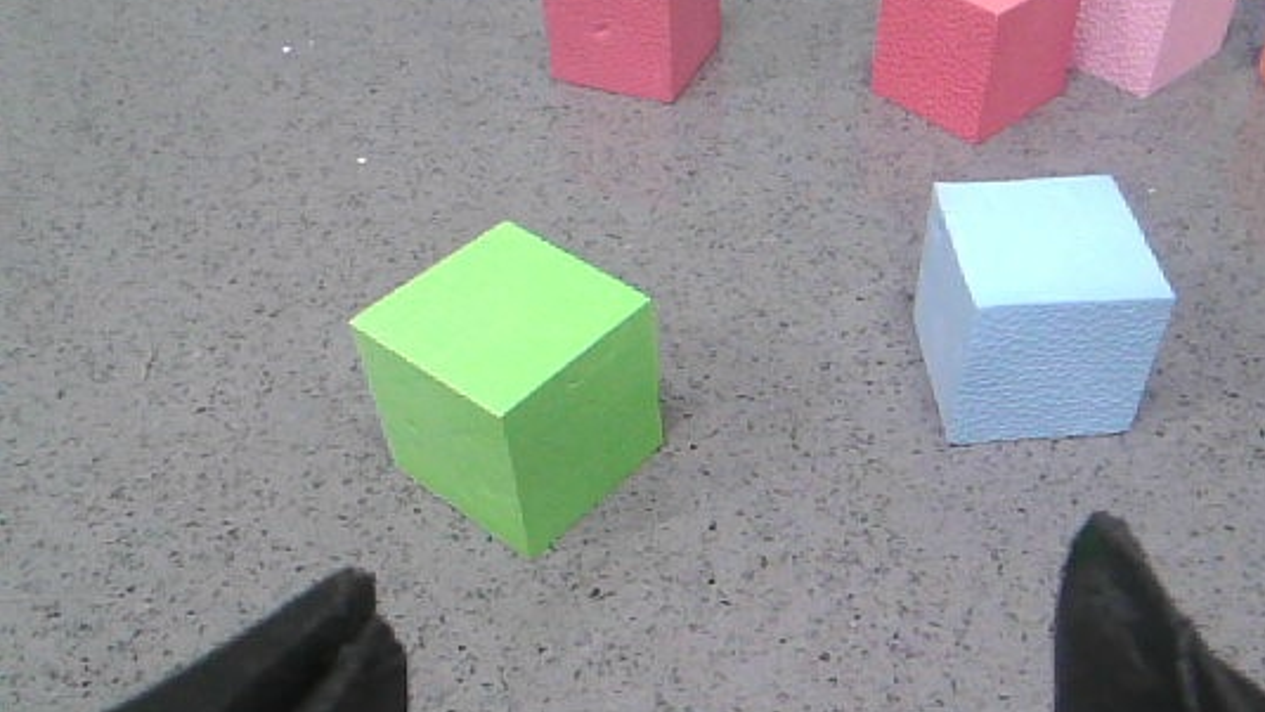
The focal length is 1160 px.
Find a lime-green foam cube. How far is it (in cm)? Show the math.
Location: (509, 360)
Opposite edges: (425, 271), (615, 485)
Size in the image = √((615 - 425)² + (485 - 271)²) = 286 px
Actual size ≈ 8.4 cm
Depth = focal length × actual size / size in the image = 1160 × 8.4 / 286 = 34.1 cm
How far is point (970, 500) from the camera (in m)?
0.359
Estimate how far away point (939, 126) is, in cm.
50.1
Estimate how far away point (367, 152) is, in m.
0.487
